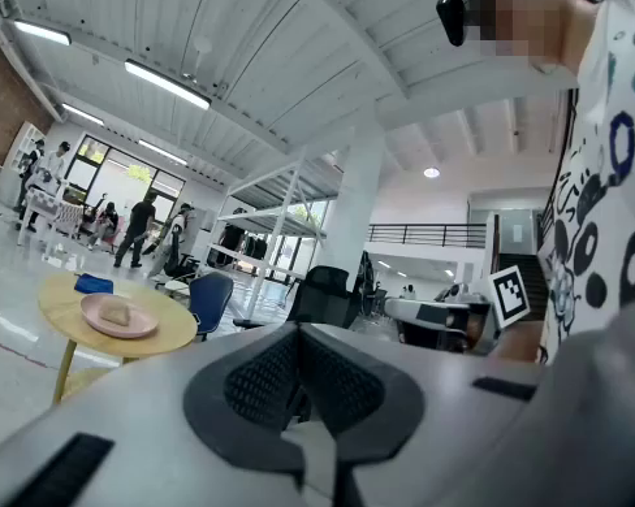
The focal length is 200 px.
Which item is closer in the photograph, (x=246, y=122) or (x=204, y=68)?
(x=204, y=68)

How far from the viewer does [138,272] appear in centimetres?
298.9

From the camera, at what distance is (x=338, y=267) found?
5.377 feet

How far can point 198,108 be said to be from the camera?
237.9cm

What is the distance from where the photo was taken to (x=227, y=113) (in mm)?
2281

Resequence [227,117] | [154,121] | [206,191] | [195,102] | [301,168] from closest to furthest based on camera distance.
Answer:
[301,168] → [195,102] → [227,117] → [154,121] → [206,191]

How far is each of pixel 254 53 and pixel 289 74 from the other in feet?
1.511

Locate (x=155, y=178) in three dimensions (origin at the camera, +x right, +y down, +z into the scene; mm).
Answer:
(-4376, -1943, 4039)

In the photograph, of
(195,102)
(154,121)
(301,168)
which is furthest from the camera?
(154,121)

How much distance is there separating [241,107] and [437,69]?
2556 millimetres

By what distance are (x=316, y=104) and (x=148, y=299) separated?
8.632 ft

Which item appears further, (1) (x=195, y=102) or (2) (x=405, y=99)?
(1) (x=195, y=102)

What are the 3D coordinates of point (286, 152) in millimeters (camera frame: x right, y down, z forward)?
(-504, -1729, 3064)

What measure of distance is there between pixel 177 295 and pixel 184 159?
12.609 ft

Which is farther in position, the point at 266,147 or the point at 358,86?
the point at 266,147

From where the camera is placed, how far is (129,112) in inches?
93.77

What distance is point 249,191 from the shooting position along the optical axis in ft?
8.549

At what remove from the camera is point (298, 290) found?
5.230 feet

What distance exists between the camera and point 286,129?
8.766 ft

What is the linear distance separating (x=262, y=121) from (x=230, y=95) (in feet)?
2.081

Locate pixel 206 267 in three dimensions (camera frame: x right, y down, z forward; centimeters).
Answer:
(-176.6, 25.4, 286.4)

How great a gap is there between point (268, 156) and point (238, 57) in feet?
7.057

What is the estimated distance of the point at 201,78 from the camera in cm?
174.4
